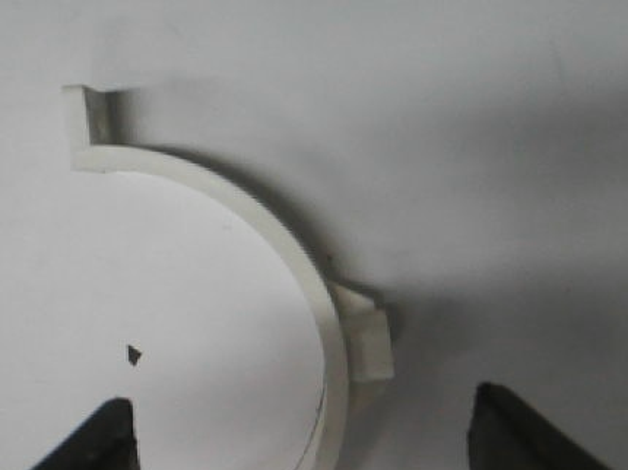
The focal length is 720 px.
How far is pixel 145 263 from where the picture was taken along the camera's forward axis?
199 mm

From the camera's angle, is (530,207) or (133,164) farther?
(530,207)

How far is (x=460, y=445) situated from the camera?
0.664 ft

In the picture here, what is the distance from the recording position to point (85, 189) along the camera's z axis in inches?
7.79

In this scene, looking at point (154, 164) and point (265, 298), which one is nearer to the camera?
point (154, 164)

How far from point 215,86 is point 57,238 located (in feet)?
0.199

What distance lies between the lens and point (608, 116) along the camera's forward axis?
200mm

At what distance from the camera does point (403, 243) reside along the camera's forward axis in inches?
7.87

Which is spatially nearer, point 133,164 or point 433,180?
point 133,164

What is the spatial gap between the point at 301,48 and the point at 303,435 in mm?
107

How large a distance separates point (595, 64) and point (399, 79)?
0.053 metres

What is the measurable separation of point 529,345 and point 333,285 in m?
0.059

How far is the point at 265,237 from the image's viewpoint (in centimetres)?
17.9

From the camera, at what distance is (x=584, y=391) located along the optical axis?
7.97 inches

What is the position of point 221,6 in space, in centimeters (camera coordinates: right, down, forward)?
(-2.5, -6.2, 19.7)

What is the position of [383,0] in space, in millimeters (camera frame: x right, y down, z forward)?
(19, -64, 198)

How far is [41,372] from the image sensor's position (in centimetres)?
19.9

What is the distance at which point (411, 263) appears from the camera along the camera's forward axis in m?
0.200

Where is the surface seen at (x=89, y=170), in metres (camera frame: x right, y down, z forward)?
(-0.056, -0.016, 0.181)

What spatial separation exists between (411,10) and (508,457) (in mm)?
136

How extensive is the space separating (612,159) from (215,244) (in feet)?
0.366
